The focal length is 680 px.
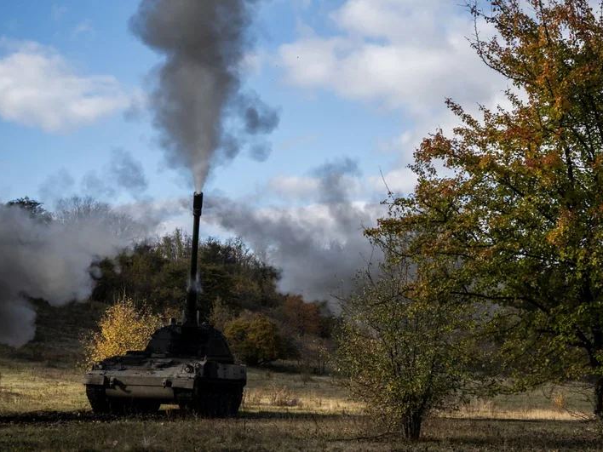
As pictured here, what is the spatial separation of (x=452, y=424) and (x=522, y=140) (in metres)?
9.56

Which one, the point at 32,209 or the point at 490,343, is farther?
the point at 32,209

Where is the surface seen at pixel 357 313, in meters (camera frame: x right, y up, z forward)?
(1.13, -1.78, 13.90)

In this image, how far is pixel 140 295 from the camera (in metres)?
60.9

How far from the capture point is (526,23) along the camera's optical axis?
43.1ft

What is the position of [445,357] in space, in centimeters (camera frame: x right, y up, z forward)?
(274, -250, 1304)

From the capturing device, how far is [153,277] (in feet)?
208

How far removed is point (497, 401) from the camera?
31.4 m

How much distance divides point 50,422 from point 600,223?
38.4 feet

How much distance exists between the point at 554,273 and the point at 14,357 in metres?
36.5

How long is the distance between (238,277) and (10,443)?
5812 cm

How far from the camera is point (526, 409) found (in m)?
27.4

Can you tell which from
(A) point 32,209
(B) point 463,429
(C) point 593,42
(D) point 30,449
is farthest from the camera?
(A) point 32,209

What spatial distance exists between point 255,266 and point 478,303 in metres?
66.1

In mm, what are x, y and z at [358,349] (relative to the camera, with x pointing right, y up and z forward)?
(1162, -2496, 13813)

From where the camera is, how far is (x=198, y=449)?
11.0m

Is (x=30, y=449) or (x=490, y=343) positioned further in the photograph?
(x=490, y=343)

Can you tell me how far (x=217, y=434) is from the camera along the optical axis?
13221 mm

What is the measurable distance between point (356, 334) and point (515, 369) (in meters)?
3.12

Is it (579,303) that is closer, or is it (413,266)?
(579,303)

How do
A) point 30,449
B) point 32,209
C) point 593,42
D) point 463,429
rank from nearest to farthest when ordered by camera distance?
point 30,449, point 593,42, point 463,429, point 32,209

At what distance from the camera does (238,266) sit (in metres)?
77.5

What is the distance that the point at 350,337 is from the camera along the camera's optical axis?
1401 centimetres
